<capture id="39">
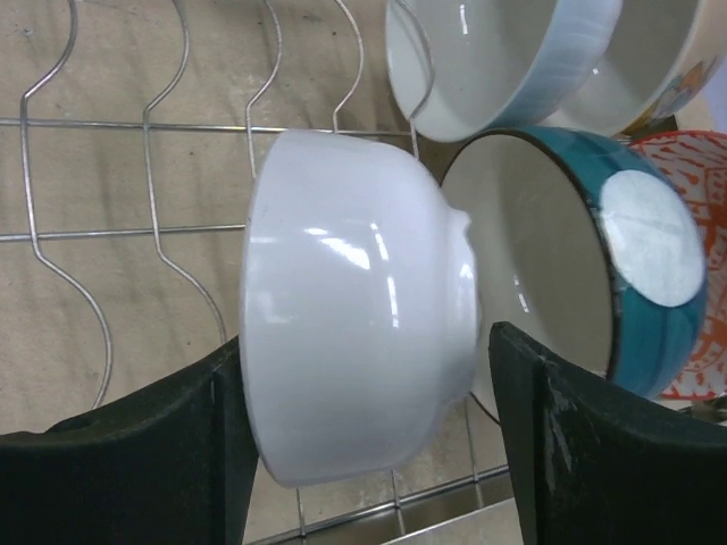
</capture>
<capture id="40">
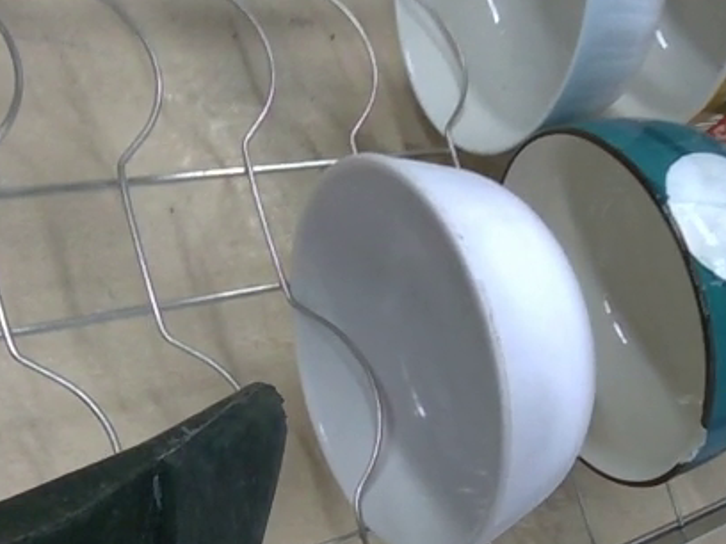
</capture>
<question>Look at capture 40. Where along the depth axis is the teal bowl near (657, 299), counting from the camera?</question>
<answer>21.9cm</answer>
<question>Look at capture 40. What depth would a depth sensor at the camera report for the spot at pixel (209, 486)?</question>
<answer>12.0cm</answer>
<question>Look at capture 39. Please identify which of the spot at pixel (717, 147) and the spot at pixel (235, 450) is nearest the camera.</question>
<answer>the spot at pixel (235, 450)</answer>
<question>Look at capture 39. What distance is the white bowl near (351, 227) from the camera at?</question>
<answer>10.3cm</answer>
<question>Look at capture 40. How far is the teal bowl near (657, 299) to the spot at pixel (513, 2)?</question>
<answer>14.5cm</answer>
